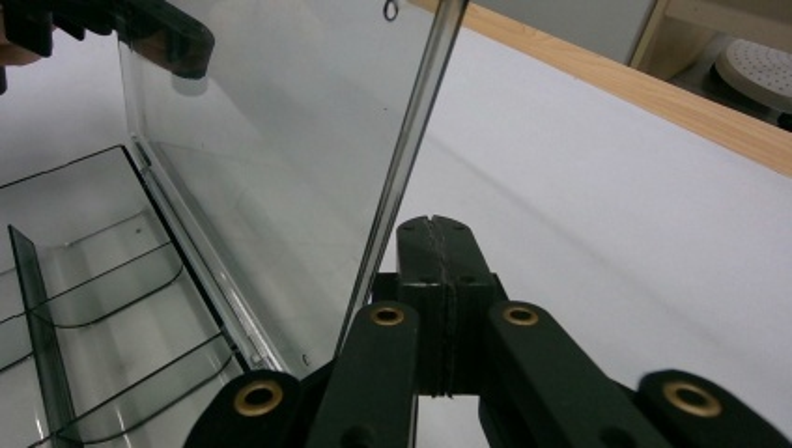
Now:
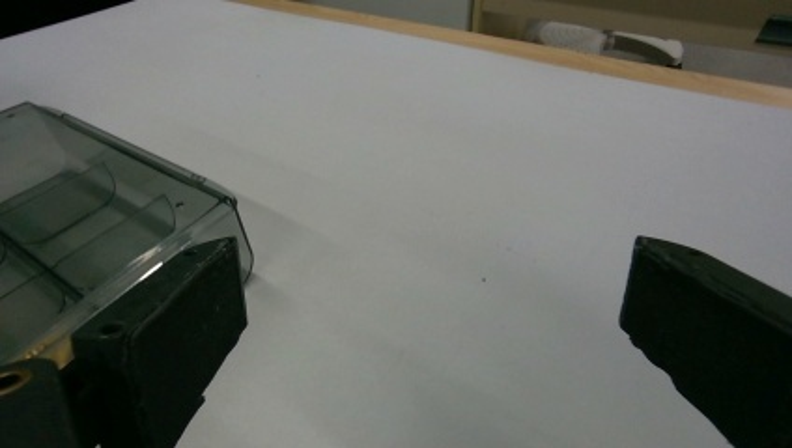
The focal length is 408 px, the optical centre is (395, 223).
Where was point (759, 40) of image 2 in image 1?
out of view
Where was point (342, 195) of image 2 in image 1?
hidden
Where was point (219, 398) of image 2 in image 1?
out of view
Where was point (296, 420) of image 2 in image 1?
out of view
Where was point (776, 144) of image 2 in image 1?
out of view
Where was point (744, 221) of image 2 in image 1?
out of view
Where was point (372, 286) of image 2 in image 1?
out of view
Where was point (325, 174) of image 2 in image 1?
hidden
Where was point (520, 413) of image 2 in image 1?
out of view
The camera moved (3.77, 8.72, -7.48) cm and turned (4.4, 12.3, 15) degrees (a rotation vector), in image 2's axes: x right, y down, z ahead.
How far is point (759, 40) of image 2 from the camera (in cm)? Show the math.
Match in image 1: out of view, so can't triangulate
Depth ≈ 105.4 cm
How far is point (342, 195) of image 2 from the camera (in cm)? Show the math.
Match in image 1: hidden, so can't triangulate
Depth ≈ 24.4 cm
